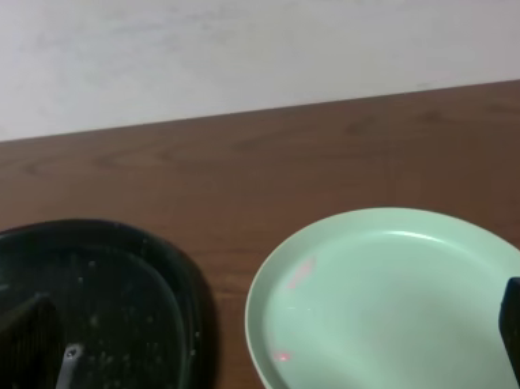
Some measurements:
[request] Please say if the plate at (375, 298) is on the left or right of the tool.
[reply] right
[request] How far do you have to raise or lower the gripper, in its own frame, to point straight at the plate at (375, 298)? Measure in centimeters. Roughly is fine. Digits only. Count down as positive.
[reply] 14
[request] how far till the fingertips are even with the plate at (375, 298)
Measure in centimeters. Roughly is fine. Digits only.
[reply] 16
